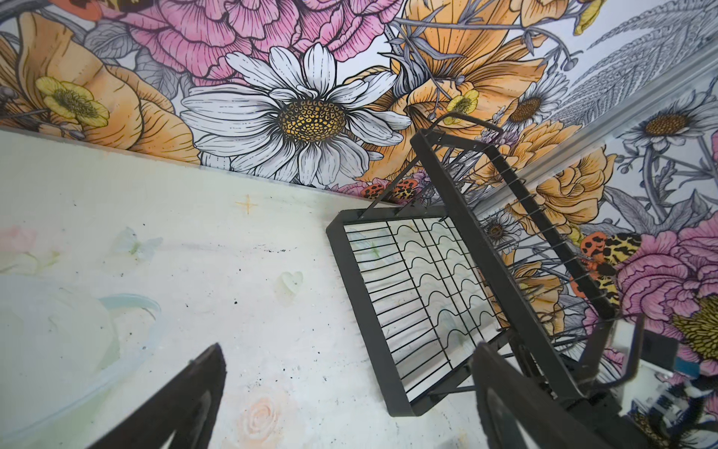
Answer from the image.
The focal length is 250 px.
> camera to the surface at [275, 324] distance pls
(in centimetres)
33.8 cm
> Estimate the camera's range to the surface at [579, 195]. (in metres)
0.571 m
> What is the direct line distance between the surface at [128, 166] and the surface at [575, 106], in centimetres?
76.9 cm
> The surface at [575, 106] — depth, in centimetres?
49.3 cm
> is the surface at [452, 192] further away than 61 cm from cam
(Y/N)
N
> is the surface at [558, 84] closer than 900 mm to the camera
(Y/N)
Y
